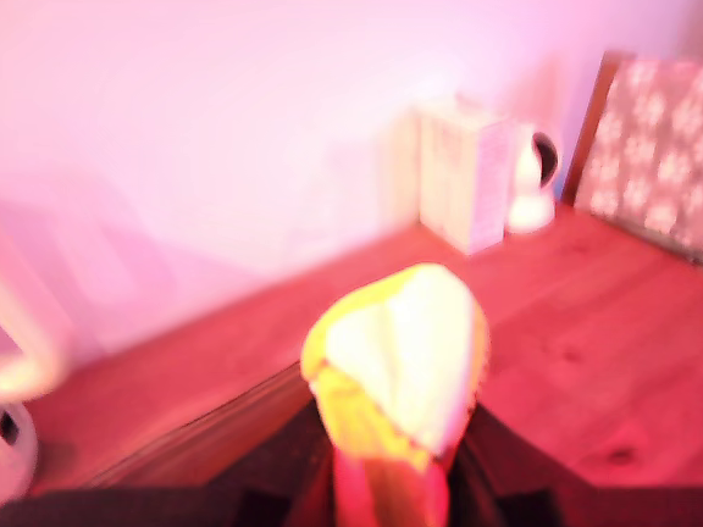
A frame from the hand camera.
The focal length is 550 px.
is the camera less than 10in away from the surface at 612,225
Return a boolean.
false
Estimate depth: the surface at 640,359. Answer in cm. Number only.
43.4
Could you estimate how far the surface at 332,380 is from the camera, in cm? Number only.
9.2
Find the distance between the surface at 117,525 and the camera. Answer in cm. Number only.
5.7
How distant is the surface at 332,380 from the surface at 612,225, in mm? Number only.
548
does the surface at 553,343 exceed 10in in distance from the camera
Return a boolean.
true
